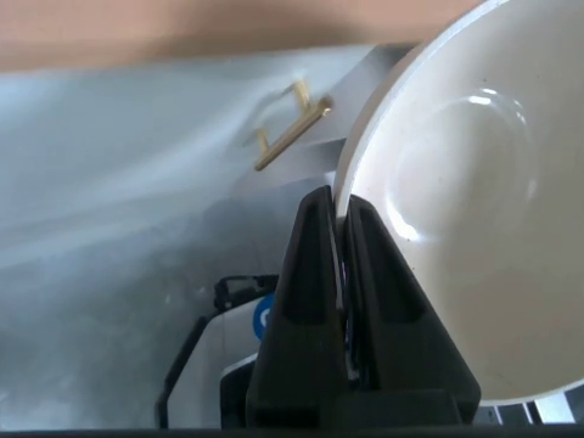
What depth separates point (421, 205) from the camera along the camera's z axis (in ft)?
0.57

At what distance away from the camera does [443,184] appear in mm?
173

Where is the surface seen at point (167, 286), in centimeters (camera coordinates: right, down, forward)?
(-26.2, 14.2, 82.9)

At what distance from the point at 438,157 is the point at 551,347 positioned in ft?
0.32

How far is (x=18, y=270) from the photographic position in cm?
71.3

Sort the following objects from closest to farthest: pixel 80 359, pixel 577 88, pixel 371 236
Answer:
1. pixel 371 236
2. pixel 577 88
3. pixel 80 359

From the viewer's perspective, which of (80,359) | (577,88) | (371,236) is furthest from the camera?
(80,359)

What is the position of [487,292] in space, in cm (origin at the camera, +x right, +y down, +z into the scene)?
(9.1, 3.4, 18.0)

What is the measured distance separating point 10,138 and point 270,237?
700mm

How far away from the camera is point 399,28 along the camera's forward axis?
220 mm

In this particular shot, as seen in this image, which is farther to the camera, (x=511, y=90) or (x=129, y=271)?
(x=129, y=271)

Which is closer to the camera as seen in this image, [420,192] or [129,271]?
[420,192]

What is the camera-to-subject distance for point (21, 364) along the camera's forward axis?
0.70m

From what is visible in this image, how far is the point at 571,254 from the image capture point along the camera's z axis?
17.4 cm

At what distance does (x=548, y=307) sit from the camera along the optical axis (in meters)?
0.17

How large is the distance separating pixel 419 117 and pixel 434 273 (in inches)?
2.85

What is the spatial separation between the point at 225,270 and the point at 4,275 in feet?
1.32

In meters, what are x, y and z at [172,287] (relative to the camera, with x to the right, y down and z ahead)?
(-0.253, 0.145, 0.833)

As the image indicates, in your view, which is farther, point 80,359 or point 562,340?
point 80,359

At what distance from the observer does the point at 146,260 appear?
815 millimetres

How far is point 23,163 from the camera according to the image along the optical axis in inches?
12.18

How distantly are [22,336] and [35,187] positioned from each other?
18.73 inches

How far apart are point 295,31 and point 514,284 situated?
0.521ft
